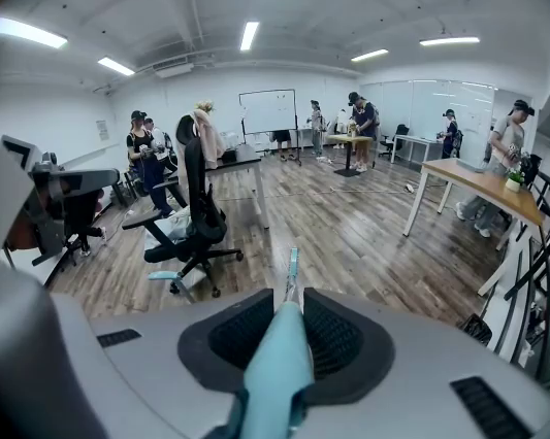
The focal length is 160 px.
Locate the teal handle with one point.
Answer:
[270,384]

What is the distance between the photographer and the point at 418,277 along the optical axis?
2.957 feet

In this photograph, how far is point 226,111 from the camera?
13.187 feet

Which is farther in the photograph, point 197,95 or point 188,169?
point 197,95

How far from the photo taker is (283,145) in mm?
4038

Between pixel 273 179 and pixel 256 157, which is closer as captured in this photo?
pixel 256 157

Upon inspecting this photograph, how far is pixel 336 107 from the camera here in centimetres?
449.0

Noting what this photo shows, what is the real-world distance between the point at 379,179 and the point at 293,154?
8.638ft

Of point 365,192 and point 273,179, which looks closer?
point 365,192

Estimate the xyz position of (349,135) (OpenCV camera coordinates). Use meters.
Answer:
(1.332, -1.538, 2.405)

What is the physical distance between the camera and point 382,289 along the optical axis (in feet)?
3.039

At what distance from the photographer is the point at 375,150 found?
3996mm

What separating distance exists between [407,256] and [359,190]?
4.552 feet

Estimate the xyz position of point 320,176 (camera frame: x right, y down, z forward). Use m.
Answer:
(0.861, -0.822, 2.813)

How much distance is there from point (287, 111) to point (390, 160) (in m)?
3.160

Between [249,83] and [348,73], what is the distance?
350.9 centimetres

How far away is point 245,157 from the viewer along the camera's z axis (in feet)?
4.495

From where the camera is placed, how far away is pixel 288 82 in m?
3.901
